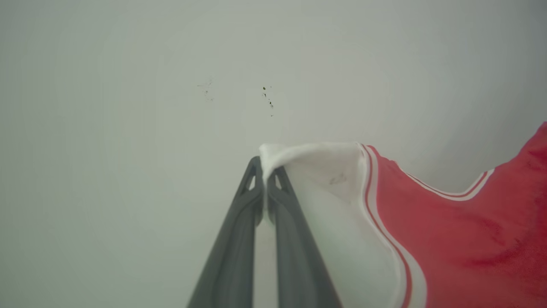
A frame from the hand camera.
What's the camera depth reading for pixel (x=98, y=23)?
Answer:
Estimated at 33.1 cm.
